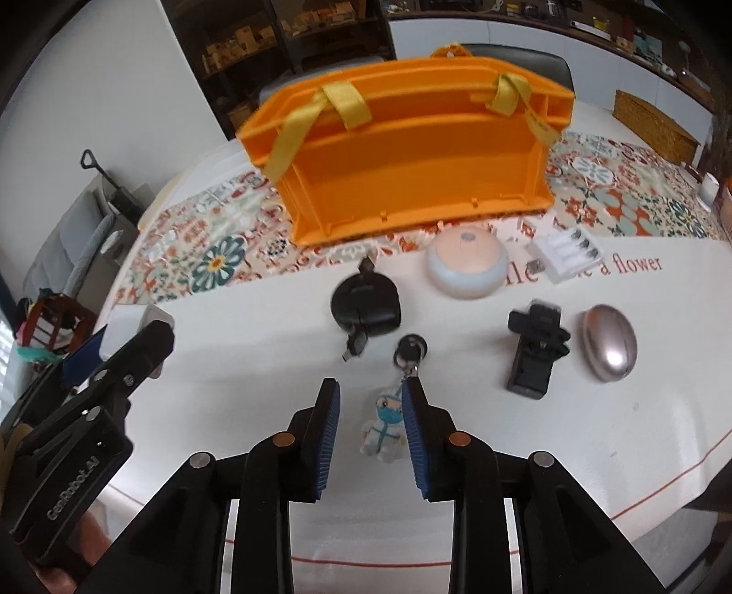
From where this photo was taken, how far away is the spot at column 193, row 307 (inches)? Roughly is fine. Roughly 12 inches from the viewpoint.
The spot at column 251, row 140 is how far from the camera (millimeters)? I'd estimate 176 millimeters.
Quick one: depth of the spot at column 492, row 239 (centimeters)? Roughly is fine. Roughly 21 centimeters.
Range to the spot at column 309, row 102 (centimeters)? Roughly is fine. Approximately 28 centimeters.
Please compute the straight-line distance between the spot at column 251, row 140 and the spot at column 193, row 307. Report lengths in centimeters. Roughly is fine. Best guess: 21 centimeters.
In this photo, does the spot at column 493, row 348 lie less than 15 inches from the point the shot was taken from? yes
